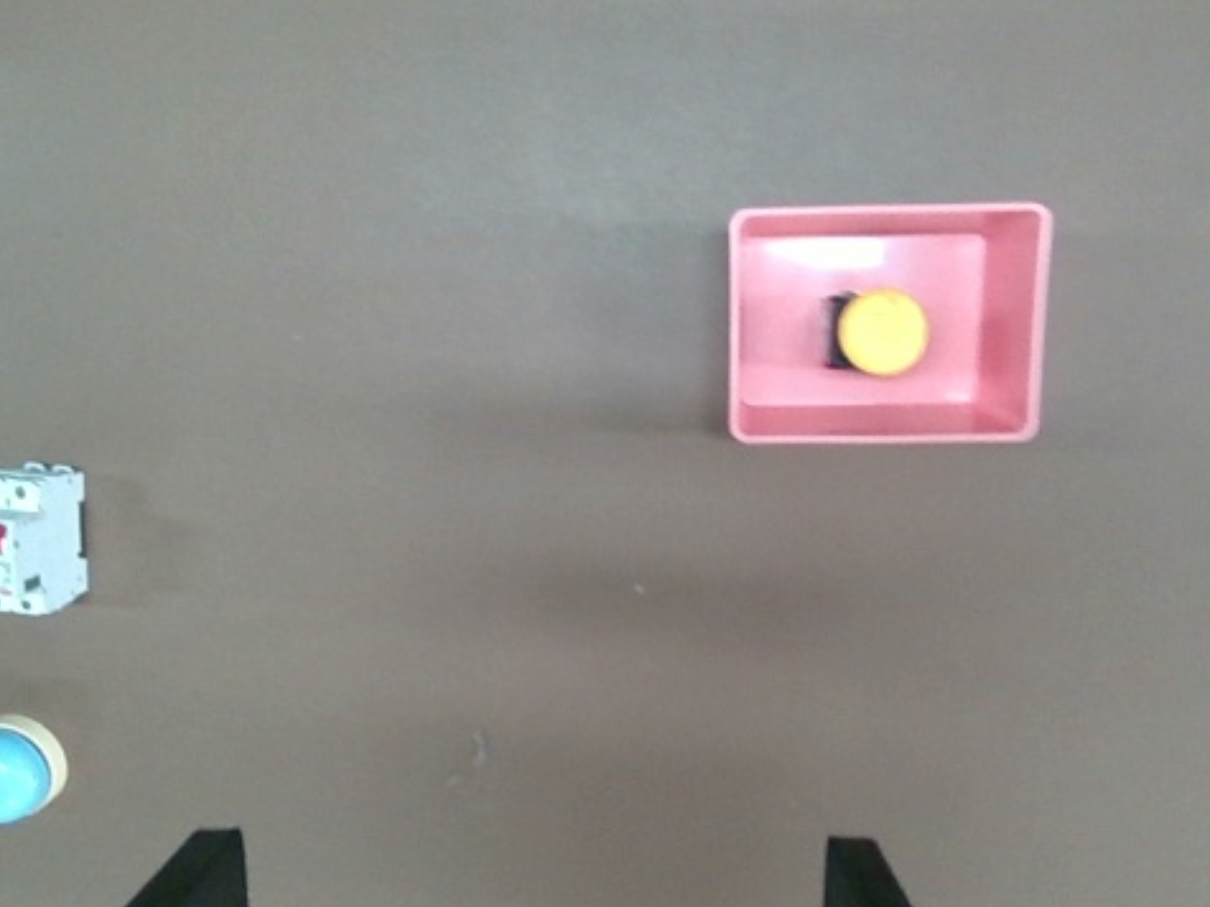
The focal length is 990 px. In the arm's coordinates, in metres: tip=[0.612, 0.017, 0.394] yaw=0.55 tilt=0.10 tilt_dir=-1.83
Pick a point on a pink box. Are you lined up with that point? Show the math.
Pink box: at (974, 258)
Going straight down, the gripper lands at: (636, 477)
Error right in the picture ≈ 0.179 m
Error up in the picture ≈ 0.118 m
Picture right, in the arm's axes = (cos(yaw), sin(yaw)) = (cos(0.55), sin(0.55)) = (0.853, 0.523)
Picture up, in the arm's axes = (-sin(yaw), cos(yaw)) = (-0.523, 0.853)
Move = error right × picture right + error up × picture up = 0.179 × (0.853, 0.523) + 0.118 × (-0.523, 0.853) = (0.091, 0.194) m
Target = tip + move = (0.612, 0.017) + (0.091, 0.194) = (0.703, 0.211) m
Length of the move = √(0.091² + 0.194²) = 0.214 m
Lined up (within 0.02 m)? 0.214 ≥ 0.02, so no
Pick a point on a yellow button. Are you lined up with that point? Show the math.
Yellow button: at (885, 332)
Going straight down, the gripper lands at: (636, 477)
Error right in the picture ≈ 0.117 m
Error up in the picture ≈ 0.081 m
Picture right, in the arm's axes = (cos(yaw), sin(yaw)) = (cos(0.55), sin(0.55)) = (0.853, 0.523)
Picture up, in the arm's axes = (-sin(yaw), cos(yaw)) = (-0.523, 0.853)
Move = error right × picture right + error up × picture up = 0.117 × (0.853, 0.523) + 0.081 × (-0.523, 0.853) = (0.057, 0.130) m
Target = tip + move = (0.612, 0.017) + (0.057, 0.130) = (0.669, 0.147) m
Length of the move = √(0.057² + 0.130²) = 0.142 m
Lined up (within 0.02 m)? 0.142 ≥ 0.02, so no
